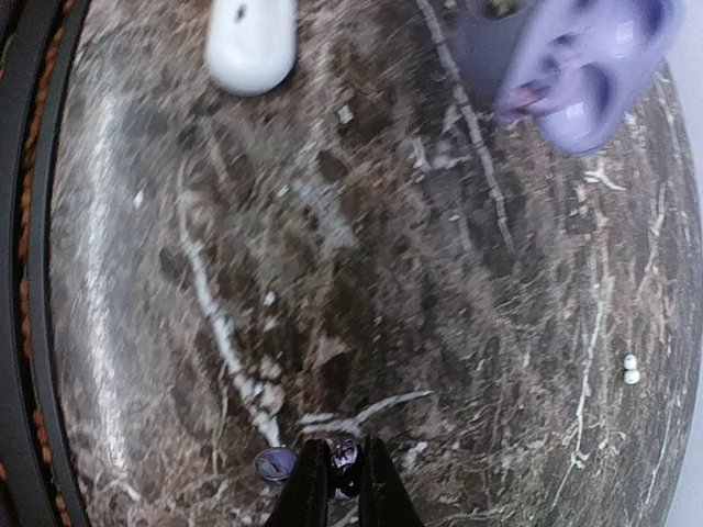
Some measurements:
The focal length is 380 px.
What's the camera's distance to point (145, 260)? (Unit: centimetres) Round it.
I'd say 14 cm.
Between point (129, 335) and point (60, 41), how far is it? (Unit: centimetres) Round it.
15 cm
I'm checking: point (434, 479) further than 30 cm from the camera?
no
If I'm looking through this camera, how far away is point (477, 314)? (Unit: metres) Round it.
0.20 m.
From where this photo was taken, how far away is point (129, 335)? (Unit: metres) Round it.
Roughly 0.14 m.
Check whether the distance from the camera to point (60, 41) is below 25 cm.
yes
